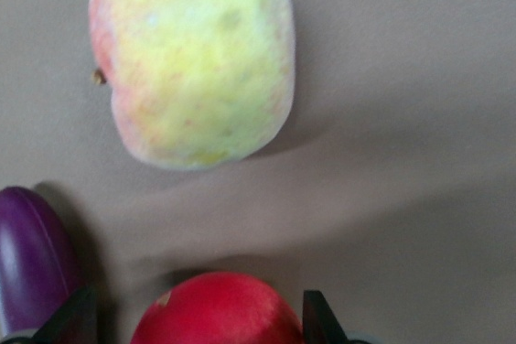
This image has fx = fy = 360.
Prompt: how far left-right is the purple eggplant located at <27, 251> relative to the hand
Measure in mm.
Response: left by 81

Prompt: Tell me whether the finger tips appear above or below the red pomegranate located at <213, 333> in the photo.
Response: above

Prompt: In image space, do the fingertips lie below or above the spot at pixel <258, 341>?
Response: above

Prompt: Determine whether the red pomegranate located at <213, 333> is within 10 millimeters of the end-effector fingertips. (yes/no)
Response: no

